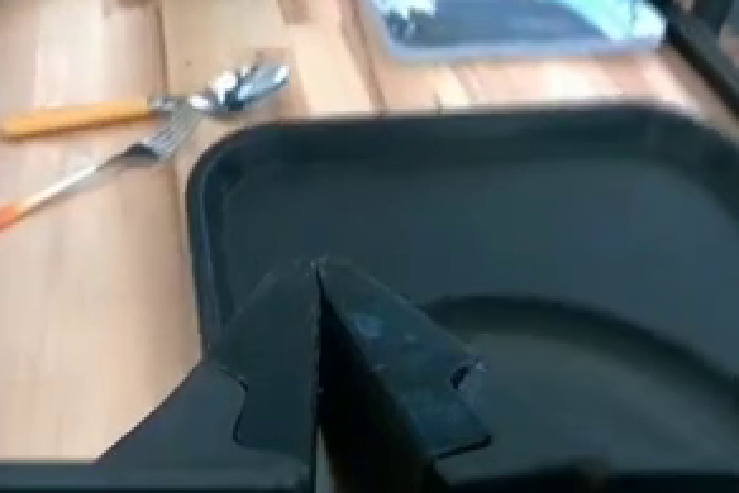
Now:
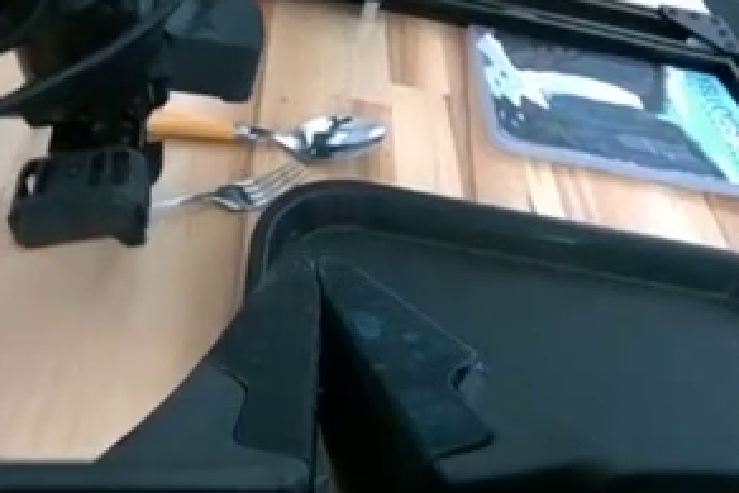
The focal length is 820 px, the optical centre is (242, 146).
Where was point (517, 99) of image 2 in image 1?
[405, 11]
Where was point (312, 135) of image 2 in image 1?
[223, 93]
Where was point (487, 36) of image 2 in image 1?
out of view
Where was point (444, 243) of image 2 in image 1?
[366, 159]
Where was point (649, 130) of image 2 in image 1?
[532, 9]
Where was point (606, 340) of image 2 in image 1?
[529, 206]
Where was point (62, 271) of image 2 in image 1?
[15, 276]
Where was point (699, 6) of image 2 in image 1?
out of view
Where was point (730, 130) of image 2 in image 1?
out of view
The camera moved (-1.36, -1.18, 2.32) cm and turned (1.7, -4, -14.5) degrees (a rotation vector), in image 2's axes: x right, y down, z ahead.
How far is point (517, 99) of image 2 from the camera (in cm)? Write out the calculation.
Same point in image 1: (405, 11)
Lens distortion: small
Corrected for the turn = (405, 11) rotated by (-1.7, 4, 14.5) degrees = (490, 86)
Disparity in x = 490 - 517 = -27 px
Pixels from centre = 490 - 242 = 248 px
Depth = (focal length * move right - pixels from centre * move ahead) / disparity = (820 * (-1.36) - 248 * 2.32) / (-27) = (-1115.2 - 575.36) / (-27) = -1690.56 / (-27) = 62.6 cm
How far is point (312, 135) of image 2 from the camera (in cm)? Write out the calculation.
Same point in image 1: (223, 93)
Lens distortion: small
Corrected for the turn = (223, 93) rotated by (-1.7, 4, 14.5) degrees = (290, 121)
Disparity in x = 290 - 312 = -22 px
Pixels from centre = 290 - 242 = 48 px
Depth = (focal length * move right - pixels from centre * move ahead) / disparity = (820 * (-1.36) - 48 * 2.32) / (-22) = (-1115.2 - 111.36) / (-22) = -1226.56 / (-22) = 55.8 cm
